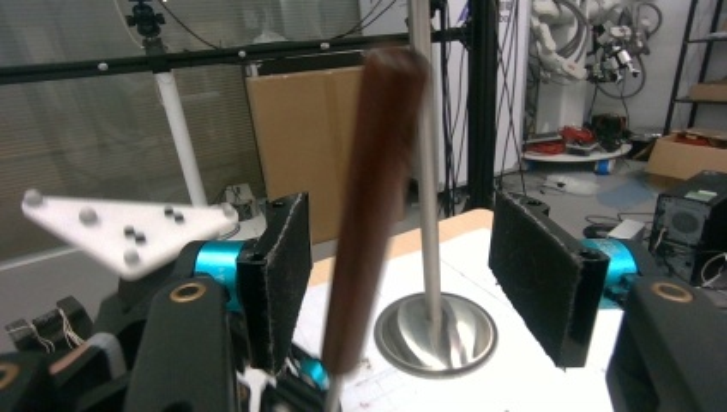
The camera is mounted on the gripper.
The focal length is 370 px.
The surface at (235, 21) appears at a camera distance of 2.328 m.
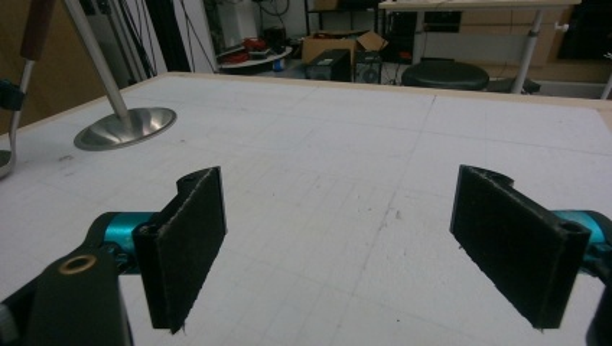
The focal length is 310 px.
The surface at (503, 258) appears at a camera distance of 0.081 m.
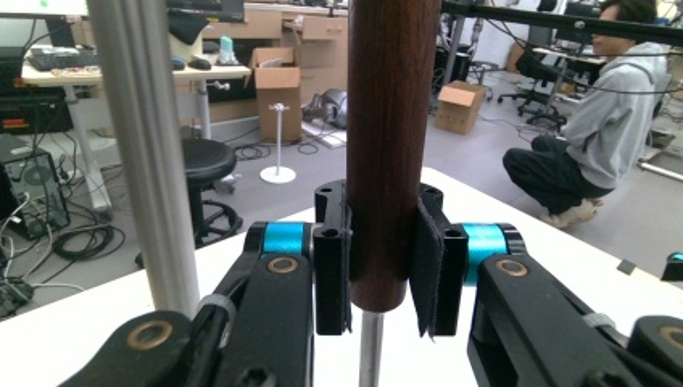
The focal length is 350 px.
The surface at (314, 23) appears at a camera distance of 2.644 m.
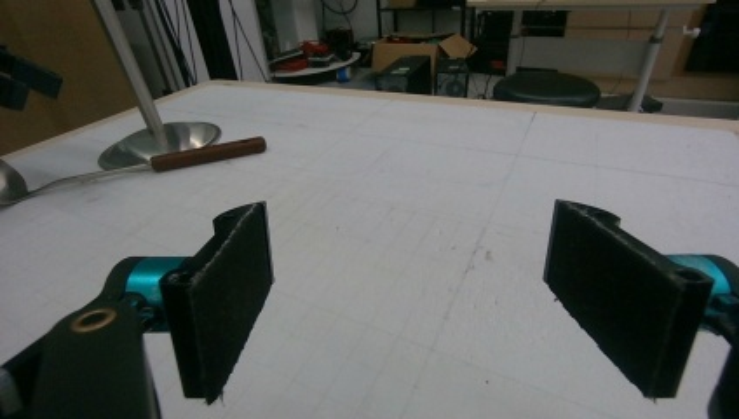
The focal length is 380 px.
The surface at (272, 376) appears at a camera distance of 0.203 m.
